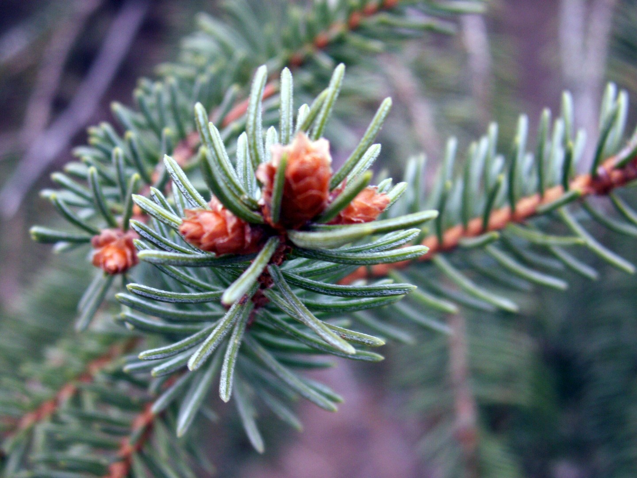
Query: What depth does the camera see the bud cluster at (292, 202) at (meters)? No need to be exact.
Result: Somewhere near 0.06m.
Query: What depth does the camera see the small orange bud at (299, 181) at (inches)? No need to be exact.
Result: Close to 2in.
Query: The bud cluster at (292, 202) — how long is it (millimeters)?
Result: Probably 18mm.
